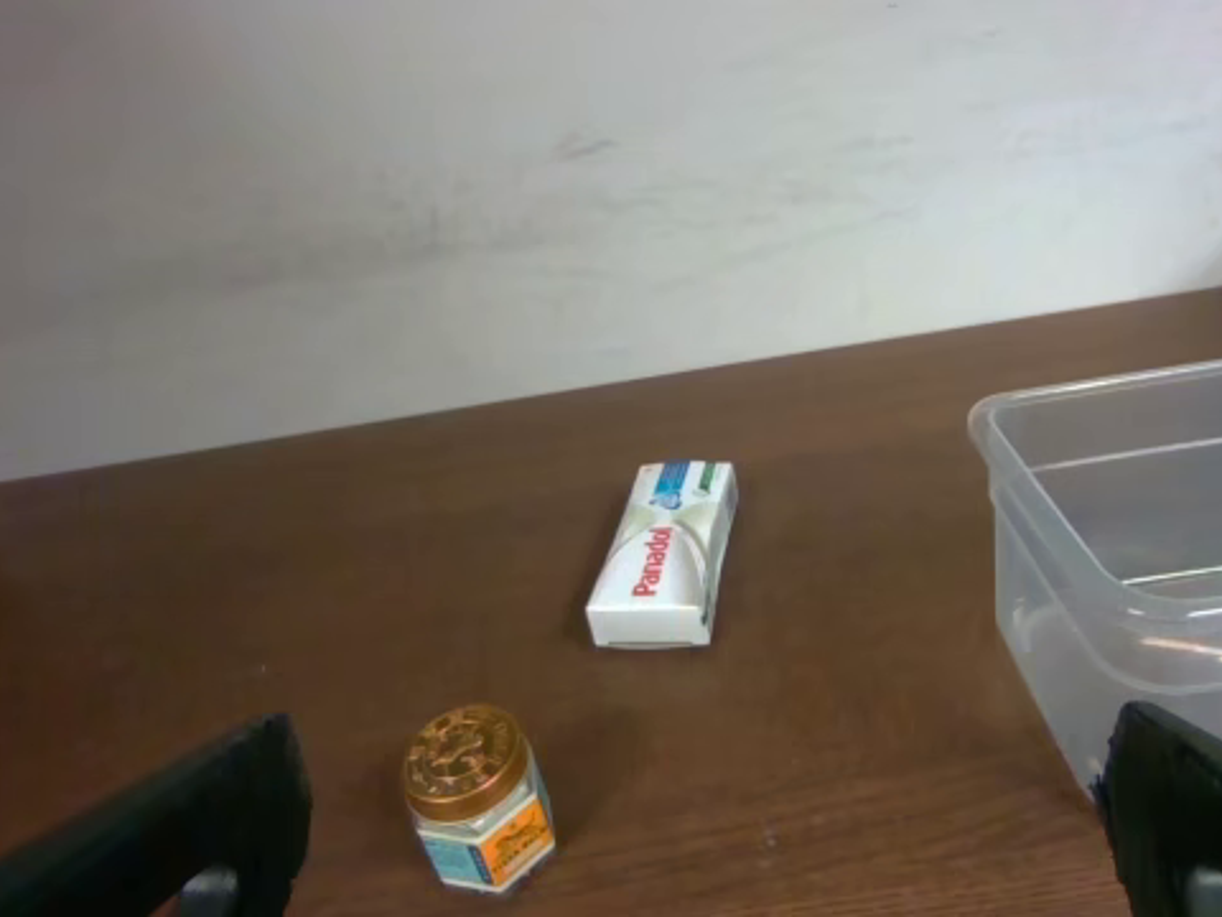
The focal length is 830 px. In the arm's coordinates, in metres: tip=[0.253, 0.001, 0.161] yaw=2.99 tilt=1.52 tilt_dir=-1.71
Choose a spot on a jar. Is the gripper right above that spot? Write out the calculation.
Jar: at (474, 790)
Where the gripper would land: below the image
Error right in the image ≈ -0.088 m
Error up in the image ≈ 0.101 m
Image right, in the arm's axes = (cos(yaw), sin(yaw)) = (cos(2.99), sin(2.99)) = (-0.989, 0.151)
Image up, in the arm's axes = (-sin(yaw), cos(yaw)) = (-0.151, -0.989)
Move = error right * image right + error up * image up = -0.088 * (-0.989, 0.151) + 0.101 * (-0.151, -0.989) = (0.072, -0.113) m
Target = tip + move = (0.253, 0.001) + (0.072, -0.113) = (0.325, -0.112) m
Distance to move = sqrt(0.072^2 + (-0.113)^2) = 0.134 m
Lined up (within 0.02 m)? 0.134 >= 0.02, so no
